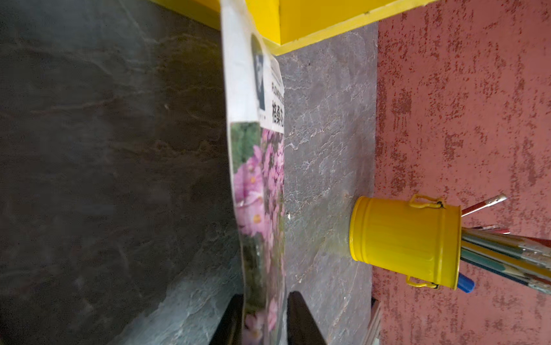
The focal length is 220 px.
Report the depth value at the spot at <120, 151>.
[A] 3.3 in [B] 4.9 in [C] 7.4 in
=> [A] 3.3 in
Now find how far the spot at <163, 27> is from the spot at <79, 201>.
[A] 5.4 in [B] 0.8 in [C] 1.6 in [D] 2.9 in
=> [D] 2.9 in
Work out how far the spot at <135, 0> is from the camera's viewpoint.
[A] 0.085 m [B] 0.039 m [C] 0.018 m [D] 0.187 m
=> [A] 0.085 m
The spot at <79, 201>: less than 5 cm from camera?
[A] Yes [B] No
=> [B] No
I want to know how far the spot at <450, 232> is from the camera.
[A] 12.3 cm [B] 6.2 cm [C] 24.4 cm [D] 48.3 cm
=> [C] 24.4 cm
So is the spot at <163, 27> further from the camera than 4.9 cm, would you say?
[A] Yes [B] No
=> [A] Yes
